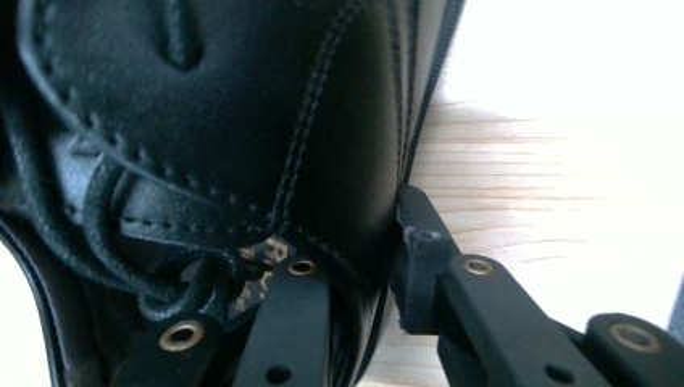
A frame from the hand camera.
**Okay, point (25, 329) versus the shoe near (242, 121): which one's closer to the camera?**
Looks like the shoe near (242, 121).

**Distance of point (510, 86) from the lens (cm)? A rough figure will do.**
It's 12 cm away.

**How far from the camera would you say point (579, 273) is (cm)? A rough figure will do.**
13 cm, roughly.

